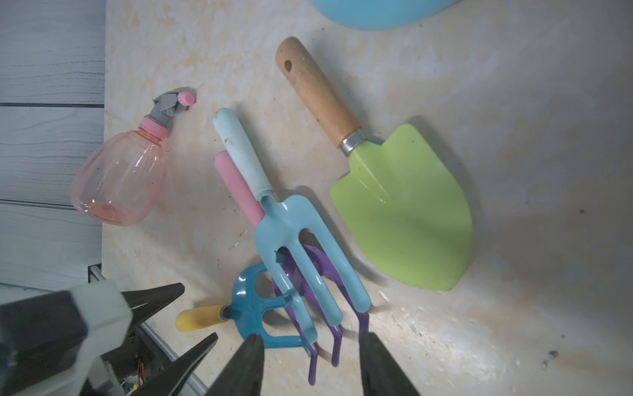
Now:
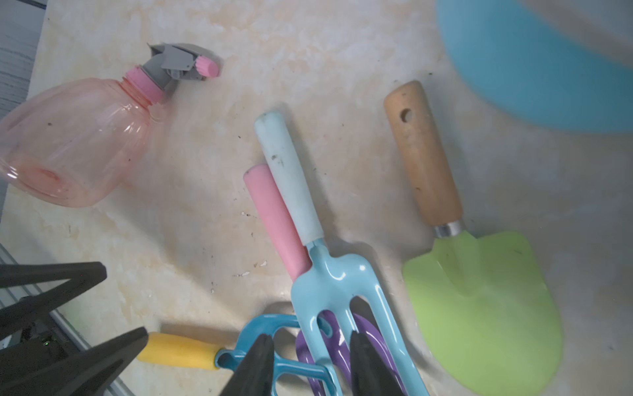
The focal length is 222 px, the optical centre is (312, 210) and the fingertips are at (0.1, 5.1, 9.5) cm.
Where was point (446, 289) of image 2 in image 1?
[371, 201]
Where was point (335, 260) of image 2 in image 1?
[281, 204]
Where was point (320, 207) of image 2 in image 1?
[270, 170]
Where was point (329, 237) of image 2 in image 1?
[279, 191]
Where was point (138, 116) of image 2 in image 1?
[154, 151]
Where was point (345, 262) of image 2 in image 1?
[288, 204]
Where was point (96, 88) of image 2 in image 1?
[122, 139]
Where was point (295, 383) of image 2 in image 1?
[282, 323]
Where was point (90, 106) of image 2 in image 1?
[120, 151]
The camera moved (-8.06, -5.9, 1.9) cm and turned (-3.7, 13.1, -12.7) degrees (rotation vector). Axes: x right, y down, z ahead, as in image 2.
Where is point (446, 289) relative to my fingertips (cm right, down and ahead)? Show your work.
In image 1: (371, 201)
Lens distortion: small
Corrected for the turn = (371, 201) rotated by (3.7, -13.1, 12.7) degrees = (321, 194)
Disparity in x = 321 − 446 = -125 px
Pixels from centre = 321 − 312 = 9 px
Depth = (focal length × move right − pixels from centre × move ahead) / disparity = (222 × (-8.06) − 9 × 1.9) / (-125) = (-1789.32 − 17.1) / (-125) = -1806.42 / (-125) = 14.5 cm
Right of the camera ≈ 8.8 cm
Down from the camera ≈ 4.8 cm
From the fingertips = (right, down, depth) − fingertips = (8.8, 4.8, 14.5) − (0.1, 5.1, 9.5) = (8.7, -0.3, 5.0) cm
If I closed now, would that point be between the fingertips? no
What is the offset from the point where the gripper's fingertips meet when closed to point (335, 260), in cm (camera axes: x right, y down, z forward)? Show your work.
In image 1: (281, 204)
Lens distortion: small
Corrected for the turn = (281, 204) rotated by (3.7, -13.1, 12.7) degrees = (231, 176)
Disparity in x = 231 − 335 = -104 px
Pixels from centre = 231 − 312 = -81 px
Depth = (focal length × move right − pixels from centre × move ahead) / disparity = (222 × (-8.06) − (-81) × 1.9) / (-104) = (-1789.32 − (-153.9)) / (-104) = -1635.42 / (-104) = 15.7 cm
Right of the camera ≈ 1.7 cm
Down from the camera ≈ 3.3 cm
From the fingertips = (right, down, depth) − fingertips = (1.7, 3.3, 15.7) − (0.1, 5.1, 9.5) = (1.6, -1.8, 6.2) cm
If I closed now, would that point be between the fingertips? no
